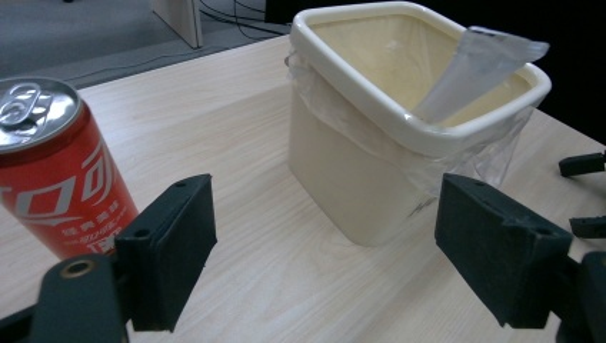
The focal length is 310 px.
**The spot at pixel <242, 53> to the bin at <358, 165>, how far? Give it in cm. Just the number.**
33.9

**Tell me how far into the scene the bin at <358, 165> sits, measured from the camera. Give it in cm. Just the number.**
22.9

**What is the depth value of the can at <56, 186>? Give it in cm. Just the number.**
15.0

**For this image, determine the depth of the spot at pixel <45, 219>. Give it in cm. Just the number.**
16.2

